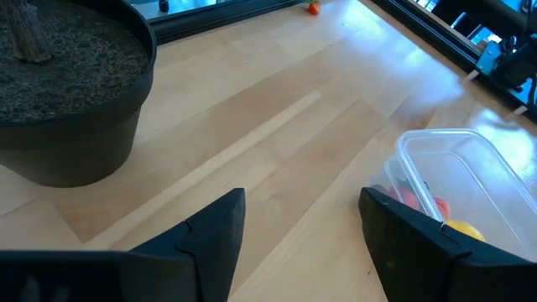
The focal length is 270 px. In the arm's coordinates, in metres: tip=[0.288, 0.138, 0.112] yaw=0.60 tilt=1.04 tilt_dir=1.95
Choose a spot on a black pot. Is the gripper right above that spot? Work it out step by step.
Black pot: at (68, 150)
Going straight down, the gripper lands at: (225, 275)
Error right in the picture ≈ -0.107 m
Error up in the picture ≈ 0.040 m
Picture right, in the arm's axes = (cos(yaw), sin(yaw)) = (cos(0.60), sin(0.60)) = (0.825, 0.565)
Picture up, in the arm's axes = (-sin(yaw), cos(yaw)) = (-0.565, 0.825)
Move = error right × picture right + error up × picture up = -0.107 × (0.825, 0.565) + 0.040 × (-0.565, 0.825) = (-0.111, -0.027) m
New position = tip + move = (0.288, 0.138) + (-0.111, -0.027) = (0.177, 0.111) m
Distance to move = √((-0.111)² + (-0.027)²) = 0.114 m
Lined up (within 0.02 m)? 0.114 ≥ 0.02, so no
